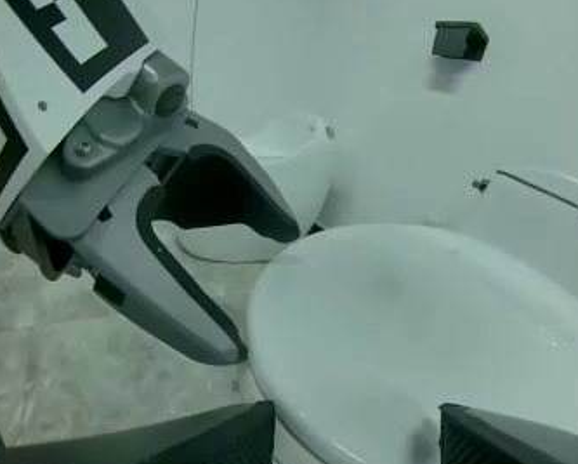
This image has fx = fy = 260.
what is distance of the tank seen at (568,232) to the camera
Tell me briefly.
Somewhere near 0.306 meters.
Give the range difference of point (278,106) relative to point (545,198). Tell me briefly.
1.295 meters farther.
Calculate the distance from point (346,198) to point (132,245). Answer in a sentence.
My estimate is 1.250 meters.
